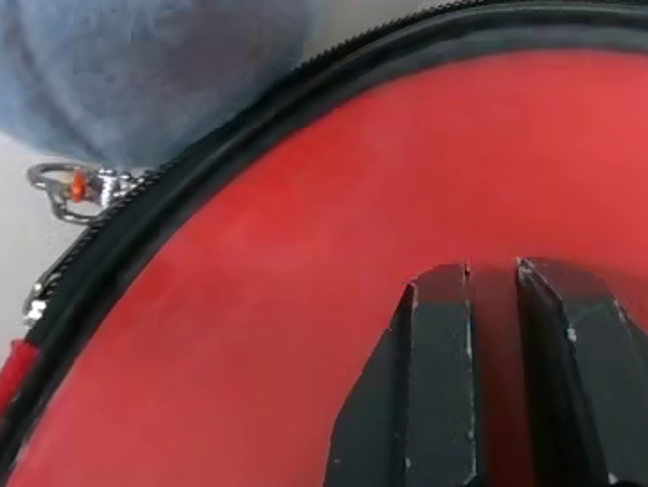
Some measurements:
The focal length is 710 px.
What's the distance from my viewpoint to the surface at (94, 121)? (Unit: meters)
0.120
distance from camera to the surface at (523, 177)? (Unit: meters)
0.109
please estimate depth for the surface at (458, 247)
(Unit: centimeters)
10.7
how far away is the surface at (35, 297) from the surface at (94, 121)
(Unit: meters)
0.033
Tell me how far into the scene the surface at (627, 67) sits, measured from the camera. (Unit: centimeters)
11.1
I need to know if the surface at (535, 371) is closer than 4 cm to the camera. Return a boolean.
false
